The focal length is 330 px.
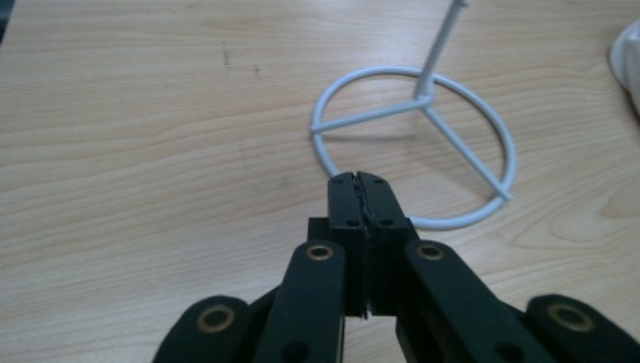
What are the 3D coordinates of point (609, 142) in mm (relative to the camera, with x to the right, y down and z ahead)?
(214, -29, 240)

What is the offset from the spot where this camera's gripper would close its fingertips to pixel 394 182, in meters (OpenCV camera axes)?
(0.036, -0.007, 0.086)

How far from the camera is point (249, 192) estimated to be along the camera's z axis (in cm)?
18.6

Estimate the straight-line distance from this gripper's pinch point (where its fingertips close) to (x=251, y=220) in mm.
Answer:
79

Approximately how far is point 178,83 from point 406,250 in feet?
0.693

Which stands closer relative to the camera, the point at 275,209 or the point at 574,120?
the point at 275,209

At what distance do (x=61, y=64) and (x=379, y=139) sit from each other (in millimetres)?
228

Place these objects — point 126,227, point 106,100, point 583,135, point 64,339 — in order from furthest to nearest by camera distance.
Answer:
point 583,135 > point 106,100 > point 126,227 > point 64,339

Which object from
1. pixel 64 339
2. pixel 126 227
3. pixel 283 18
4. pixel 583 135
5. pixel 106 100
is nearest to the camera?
pixel 64 339

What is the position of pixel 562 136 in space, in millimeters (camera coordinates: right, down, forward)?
(178, -33, 238)

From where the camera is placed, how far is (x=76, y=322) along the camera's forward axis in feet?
0.464

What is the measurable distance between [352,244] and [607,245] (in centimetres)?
19.6

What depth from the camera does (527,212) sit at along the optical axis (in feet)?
0.649

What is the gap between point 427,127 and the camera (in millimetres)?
229

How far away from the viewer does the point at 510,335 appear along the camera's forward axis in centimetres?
5.0

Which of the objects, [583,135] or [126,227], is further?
[583,135]

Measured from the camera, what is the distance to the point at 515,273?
0.175 metres

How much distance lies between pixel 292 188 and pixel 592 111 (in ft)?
0.820

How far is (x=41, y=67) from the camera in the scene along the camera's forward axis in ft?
0.734

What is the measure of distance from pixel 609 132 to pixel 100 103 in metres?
0.364

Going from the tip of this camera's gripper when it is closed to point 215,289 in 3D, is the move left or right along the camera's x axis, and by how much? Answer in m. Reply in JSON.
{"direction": "left", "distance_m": 0.059}

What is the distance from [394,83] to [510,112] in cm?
9.1

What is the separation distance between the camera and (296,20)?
28.5 cm

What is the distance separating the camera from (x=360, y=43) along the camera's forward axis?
27.6 cm

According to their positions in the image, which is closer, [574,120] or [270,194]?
[270,194]

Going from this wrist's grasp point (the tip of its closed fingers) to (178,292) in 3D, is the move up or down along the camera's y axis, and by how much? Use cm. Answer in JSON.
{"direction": "down", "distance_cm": 4.4}

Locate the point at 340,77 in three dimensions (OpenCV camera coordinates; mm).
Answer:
(15, -79, 248)
